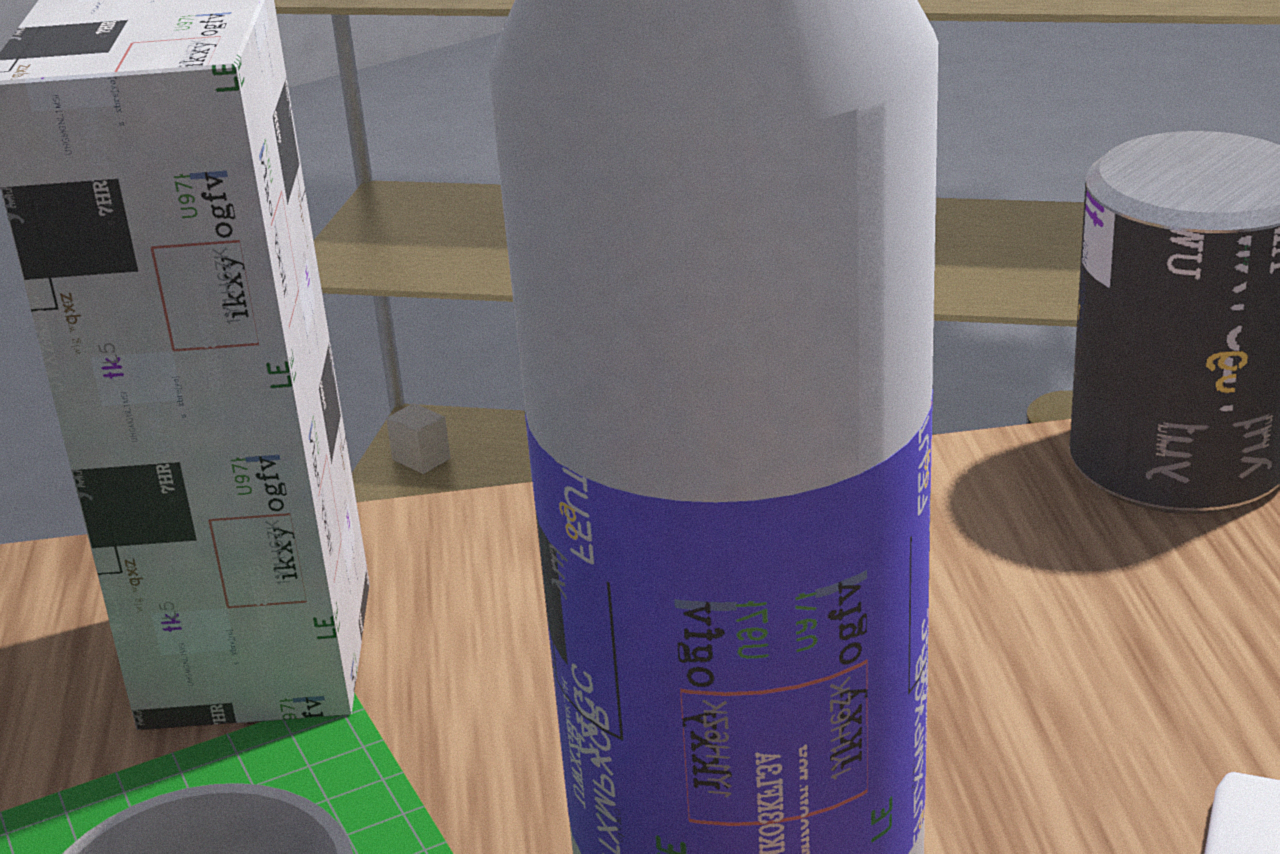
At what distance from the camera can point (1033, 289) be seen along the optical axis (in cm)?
153.5

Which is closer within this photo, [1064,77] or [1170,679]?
[1170,679]

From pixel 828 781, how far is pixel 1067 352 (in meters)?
2.119

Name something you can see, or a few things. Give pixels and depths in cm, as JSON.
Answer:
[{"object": "can", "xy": [1180, 323], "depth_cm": 59.8}]

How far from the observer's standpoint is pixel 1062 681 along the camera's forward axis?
1.854ft

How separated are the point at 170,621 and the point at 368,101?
2967 mm

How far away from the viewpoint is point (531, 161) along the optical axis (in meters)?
0.358

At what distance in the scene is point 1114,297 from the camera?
2.000 ft

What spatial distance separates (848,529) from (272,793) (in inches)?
5.39

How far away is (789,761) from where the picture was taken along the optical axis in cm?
41.0

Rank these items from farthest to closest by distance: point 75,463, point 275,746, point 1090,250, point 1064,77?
point 1064,77
point 1090,250
point 275,746
point 75,463

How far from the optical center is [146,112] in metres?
0.473

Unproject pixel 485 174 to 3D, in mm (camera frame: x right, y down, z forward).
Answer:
(-252, -411, 3099)

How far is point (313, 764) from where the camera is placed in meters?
0.553

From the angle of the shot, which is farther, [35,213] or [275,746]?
[275,746]

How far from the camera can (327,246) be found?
1.693m

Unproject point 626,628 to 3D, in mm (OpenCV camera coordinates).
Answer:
(-3, 42, 400)

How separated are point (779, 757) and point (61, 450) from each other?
214.1 centimetres
